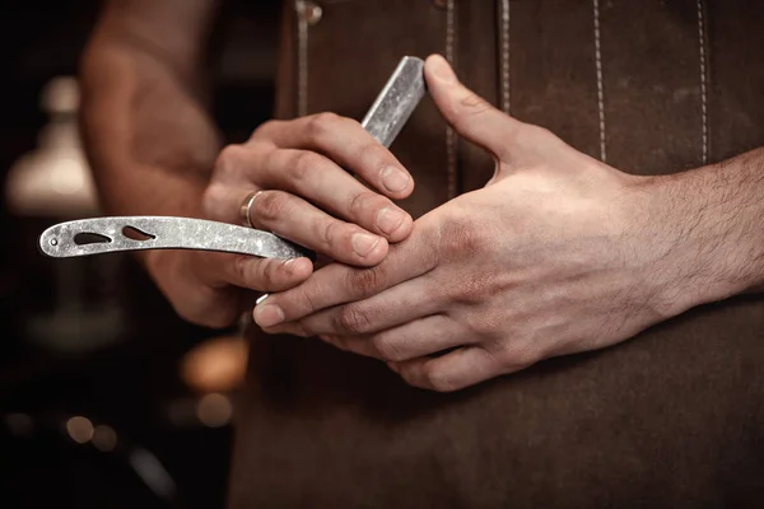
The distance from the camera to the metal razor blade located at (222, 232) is 560 millimeters.
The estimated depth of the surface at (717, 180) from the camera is 570 millimeters.
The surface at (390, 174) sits 570 millimeters from the camera.
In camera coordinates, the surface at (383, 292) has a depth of 582 millimeters.
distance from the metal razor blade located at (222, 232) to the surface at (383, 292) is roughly 80 millimeters
